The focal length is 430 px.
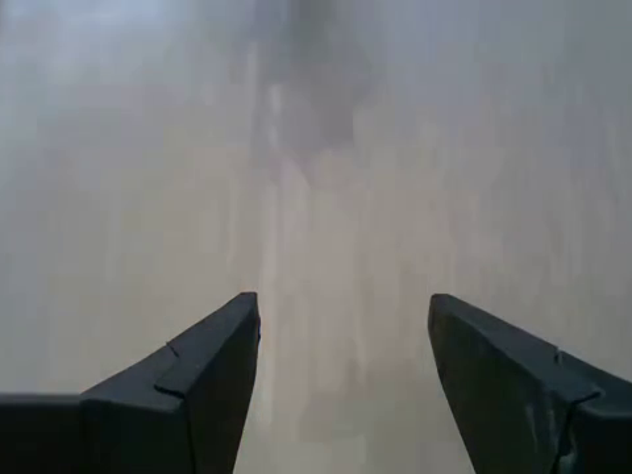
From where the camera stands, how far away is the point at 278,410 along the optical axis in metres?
0.24

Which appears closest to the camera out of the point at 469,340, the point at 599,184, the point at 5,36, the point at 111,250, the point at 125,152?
the point at 469,340

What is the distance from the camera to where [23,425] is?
0.04 meters

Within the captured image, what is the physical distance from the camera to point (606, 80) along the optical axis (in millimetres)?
281

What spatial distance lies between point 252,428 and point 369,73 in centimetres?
24.9

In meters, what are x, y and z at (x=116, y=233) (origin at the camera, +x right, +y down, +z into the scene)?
(-0.143, -0.002, 0.298)

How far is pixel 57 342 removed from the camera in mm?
277

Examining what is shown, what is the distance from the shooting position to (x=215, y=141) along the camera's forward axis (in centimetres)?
31.0

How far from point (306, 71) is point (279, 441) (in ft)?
0.83

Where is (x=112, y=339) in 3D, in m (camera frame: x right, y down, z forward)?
(-0.135, 0.067, 0.273)

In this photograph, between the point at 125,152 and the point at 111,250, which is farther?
the point at 125,152

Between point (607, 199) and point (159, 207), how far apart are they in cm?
28.5

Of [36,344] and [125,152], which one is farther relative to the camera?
[125,152]

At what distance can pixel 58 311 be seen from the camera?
0.935 feet

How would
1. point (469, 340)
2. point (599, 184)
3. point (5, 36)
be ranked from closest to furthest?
point (469, 340), point (599, 184), point (5, 36)

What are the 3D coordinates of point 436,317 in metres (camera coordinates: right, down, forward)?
(0.028, 0.019, 0.103)

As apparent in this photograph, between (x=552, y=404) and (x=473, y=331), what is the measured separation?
2.2 cm

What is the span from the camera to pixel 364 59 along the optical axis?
0.31 metres

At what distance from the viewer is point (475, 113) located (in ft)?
0.94

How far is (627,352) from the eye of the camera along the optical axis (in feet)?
0.76

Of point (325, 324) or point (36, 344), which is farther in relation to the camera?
point (36, 344)

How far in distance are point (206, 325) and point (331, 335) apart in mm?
178

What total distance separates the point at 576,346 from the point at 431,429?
9.0cm
